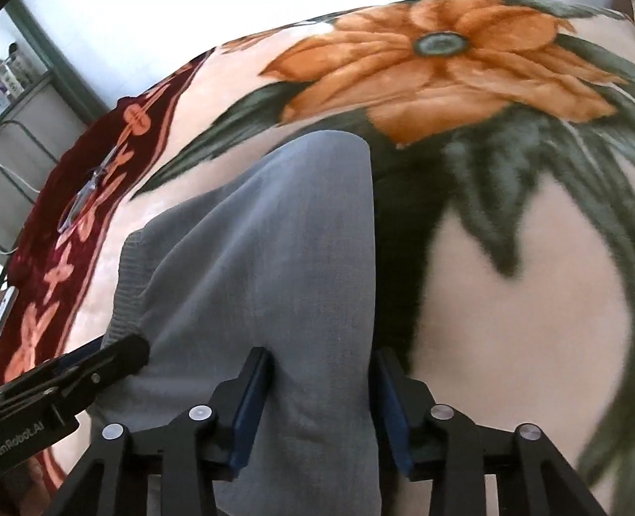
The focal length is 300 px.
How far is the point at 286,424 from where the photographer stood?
92 millimetres

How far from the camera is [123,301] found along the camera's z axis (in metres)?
0.15

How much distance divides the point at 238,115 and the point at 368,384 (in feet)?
1.24

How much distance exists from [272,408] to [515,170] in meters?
0.18

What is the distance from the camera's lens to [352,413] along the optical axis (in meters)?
0.09

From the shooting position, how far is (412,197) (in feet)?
0.53

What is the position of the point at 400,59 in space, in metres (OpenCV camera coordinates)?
(0.102, -0.254, 0.317)

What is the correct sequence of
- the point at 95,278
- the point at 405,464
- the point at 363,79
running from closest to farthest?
the point at 405,464 → the point at 95,278 → the point at 363,79

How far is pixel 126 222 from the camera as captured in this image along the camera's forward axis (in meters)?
0.30

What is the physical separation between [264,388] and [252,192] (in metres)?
0.09

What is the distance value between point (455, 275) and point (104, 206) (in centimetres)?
46.3

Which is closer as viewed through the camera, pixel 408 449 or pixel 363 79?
pixel 408 449

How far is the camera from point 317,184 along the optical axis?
0.13 metres

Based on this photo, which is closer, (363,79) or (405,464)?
(405,464)

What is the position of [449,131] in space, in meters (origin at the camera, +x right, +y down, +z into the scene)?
(0.092, -0.090, 0.186)

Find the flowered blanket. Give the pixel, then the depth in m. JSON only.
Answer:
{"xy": [548, 291], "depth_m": 0.109}

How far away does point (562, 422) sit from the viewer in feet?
0.28

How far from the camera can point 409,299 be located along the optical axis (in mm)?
134
